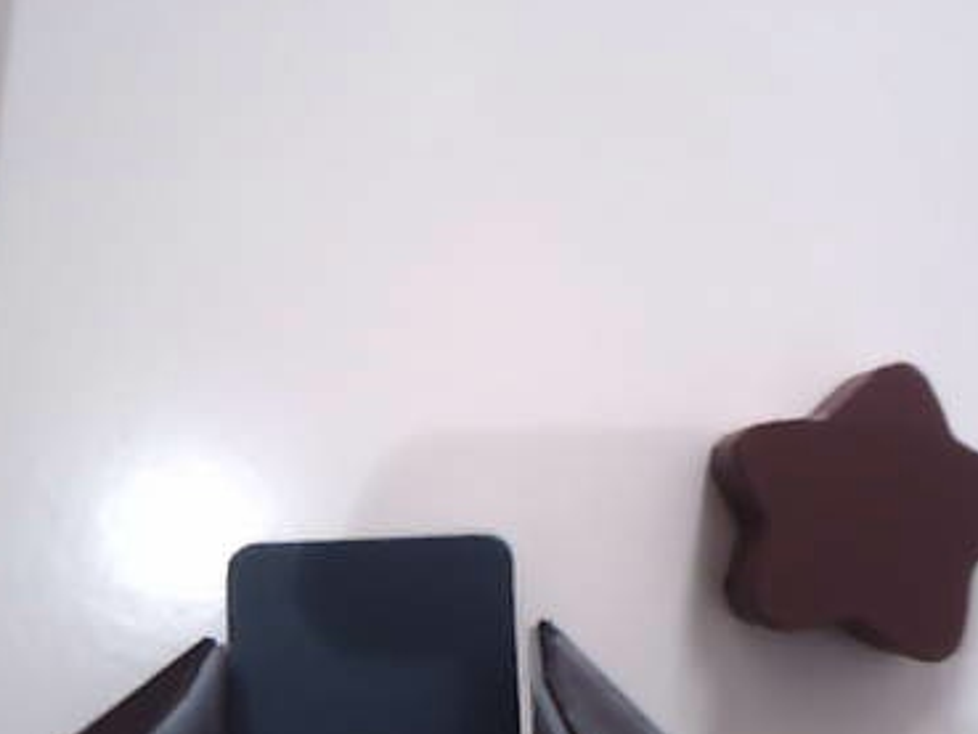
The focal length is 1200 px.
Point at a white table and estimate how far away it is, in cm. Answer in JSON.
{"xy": [645, 162], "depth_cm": 14.5}
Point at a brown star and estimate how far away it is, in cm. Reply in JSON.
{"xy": [873, 510], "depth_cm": 13.3}
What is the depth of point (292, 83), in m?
0.148
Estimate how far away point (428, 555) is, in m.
0.129
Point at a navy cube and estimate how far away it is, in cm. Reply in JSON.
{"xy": [375, 682], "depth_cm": 12.8}
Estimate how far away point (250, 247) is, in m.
0.147
